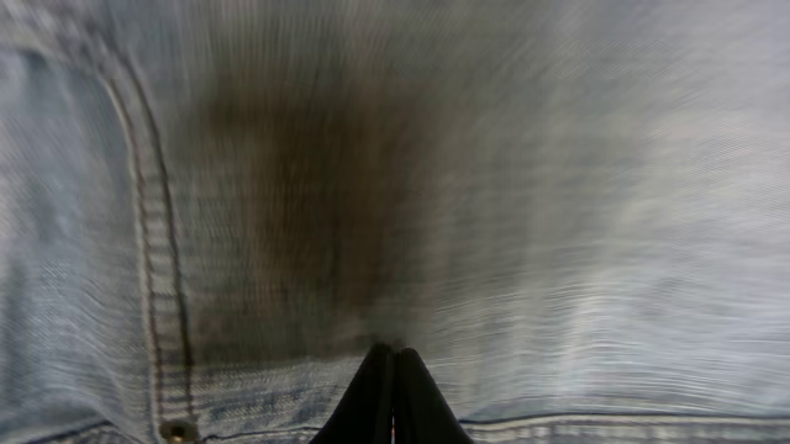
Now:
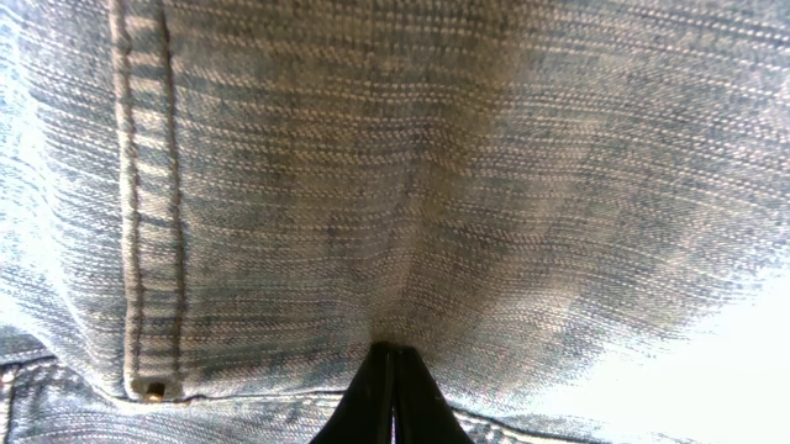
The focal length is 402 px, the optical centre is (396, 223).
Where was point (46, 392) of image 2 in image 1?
out of view
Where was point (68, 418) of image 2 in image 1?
out of view
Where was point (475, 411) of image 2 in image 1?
out of view
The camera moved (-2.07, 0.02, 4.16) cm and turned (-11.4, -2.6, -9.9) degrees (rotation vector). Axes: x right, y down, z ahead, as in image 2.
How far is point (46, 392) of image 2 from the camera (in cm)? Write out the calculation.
Match in image 1: out of view, so can't triangulate
Estimated depth ≈ 9.6 cm
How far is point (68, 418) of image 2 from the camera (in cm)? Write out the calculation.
Match in image 1: out of view, so can't triangulate
Estimated depth ≈ 9.8 cm
